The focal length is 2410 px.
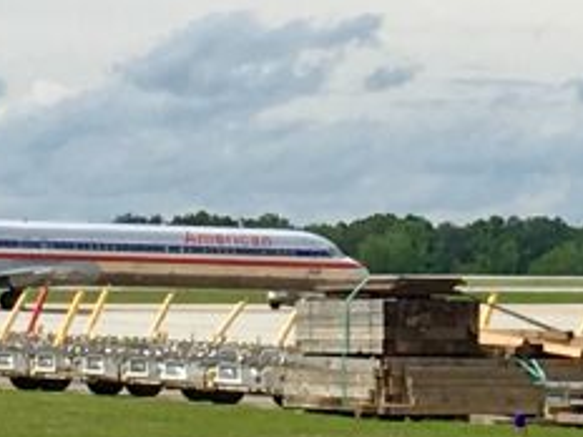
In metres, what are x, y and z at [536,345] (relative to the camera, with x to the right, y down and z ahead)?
(3.59, 1.86, 35.22)

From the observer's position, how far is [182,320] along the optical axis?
7661 centimetres

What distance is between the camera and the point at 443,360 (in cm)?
3268

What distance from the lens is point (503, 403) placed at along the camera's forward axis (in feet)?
105

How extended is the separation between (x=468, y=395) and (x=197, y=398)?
24.9 feet

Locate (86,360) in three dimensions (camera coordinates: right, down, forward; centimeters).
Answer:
(-346, 240, 4076)

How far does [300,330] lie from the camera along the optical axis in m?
35.1

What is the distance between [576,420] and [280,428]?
150 inches

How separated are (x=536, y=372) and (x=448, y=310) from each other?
179cm

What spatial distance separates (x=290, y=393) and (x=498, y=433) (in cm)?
535

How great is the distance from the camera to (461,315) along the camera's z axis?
33.6 m

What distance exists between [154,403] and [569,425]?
8.96m

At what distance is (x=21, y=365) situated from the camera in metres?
42.9

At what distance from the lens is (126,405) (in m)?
36.1

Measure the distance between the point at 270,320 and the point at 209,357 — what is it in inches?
1557

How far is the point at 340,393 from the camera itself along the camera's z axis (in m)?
32.9

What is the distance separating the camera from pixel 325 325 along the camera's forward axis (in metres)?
34.3

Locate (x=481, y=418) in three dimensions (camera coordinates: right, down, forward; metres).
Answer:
(2.51, 2.64, 31.79)
